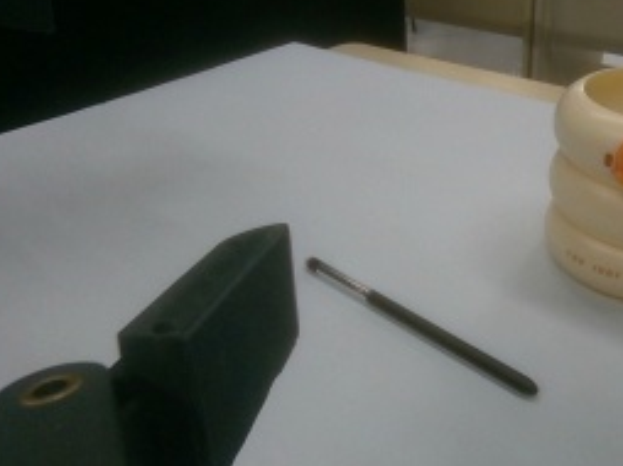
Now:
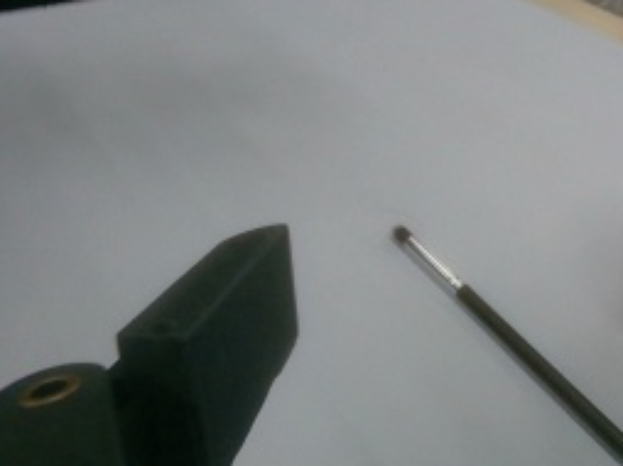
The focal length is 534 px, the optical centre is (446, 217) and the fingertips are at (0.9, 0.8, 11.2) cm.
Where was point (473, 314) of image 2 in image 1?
[382, 312]
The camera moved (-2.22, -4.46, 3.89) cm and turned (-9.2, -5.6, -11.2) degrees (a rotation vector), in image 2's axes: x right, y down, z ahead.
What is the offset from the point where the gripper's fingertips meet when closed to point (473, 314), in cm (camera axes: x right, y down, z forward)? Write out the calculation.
In image 1: (382, 312)
Lens distortion: small
Corrected for the turn = (382, 312) rotated by (9.2, 5.6, 11.2) degrees = (426, 217)
Disparity in y = 217 - 314 = -97 px
Pixels from centre = 217 - 217 = 0 px
Depth = (focal length * move down - pixels from centre * move ahead) / disparity = (534 * (-4.46) - 0 * 3.89) / (-97) = (-2381.64 - 0) / (-97) = -2381.64 / (-97) = 24.6 cm
Right of the camera = (x - centre x) * depth / focal length = (473 - 446) * 24.6 / 534 = 1.2 cm
Down from the camera = (y - centre y) * depth / focal length = (314 - 217) * 24.6 / 534 = 4.5 cm
Offset = (right, down, depth) - fingertips = (1.2, 4.5, 24.6) - (0.9, 0.8, 11.2) = (0.3, 3.7, 13.4) cm
Between the fingers? no
